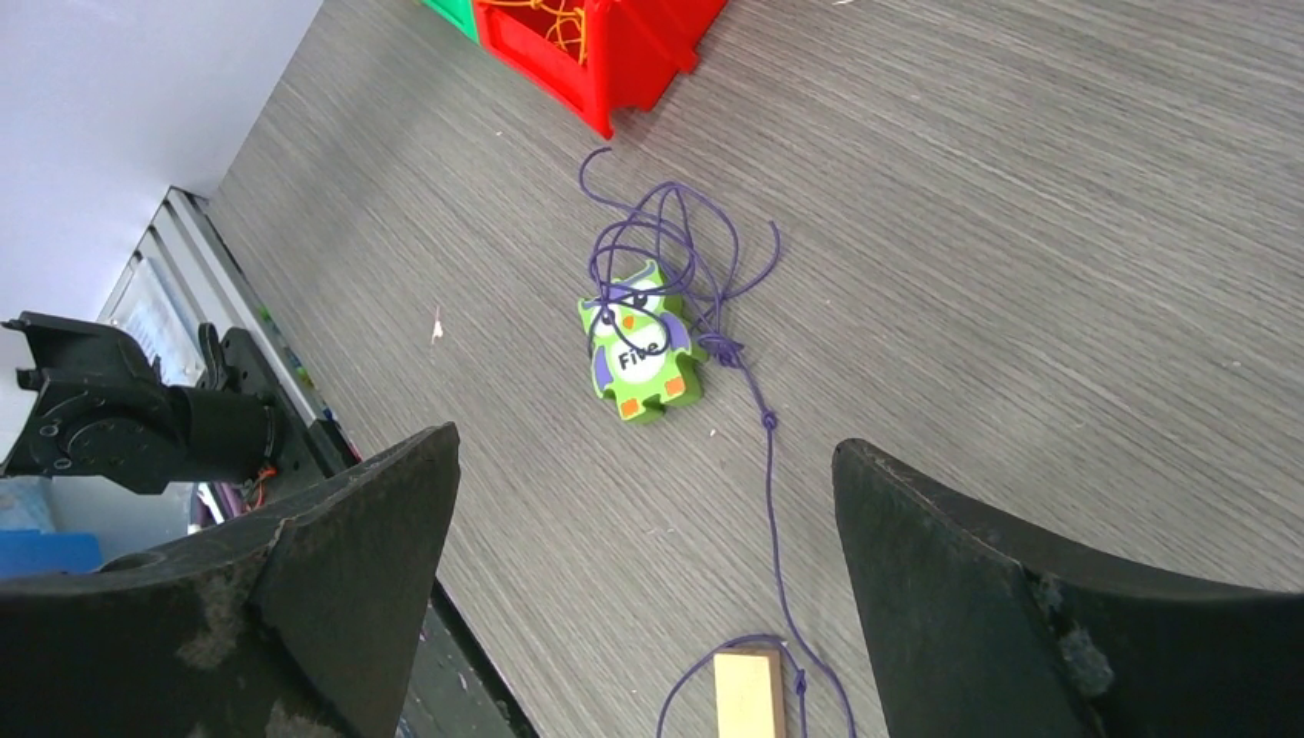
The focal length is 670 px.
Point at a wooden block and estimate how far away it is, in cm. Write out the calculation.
Location: (749, 669)
Opposite edges: (717, 695), (781, 692)
Size in pixels = √((781 - 717)² + (695 - 692)²) = 64 px
Actual size ≈ 2.6 cm
Depth = focal length · actual size / size in pixels = 670 · 2.6 / 64 = 27.2 cm
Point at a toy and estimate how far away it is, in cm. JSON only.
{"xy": [645, 372], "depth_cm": 30.8}
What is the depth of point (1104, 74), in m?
0.25
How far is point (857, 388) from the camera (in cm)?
27.8
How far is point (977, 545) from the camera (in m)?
0.09
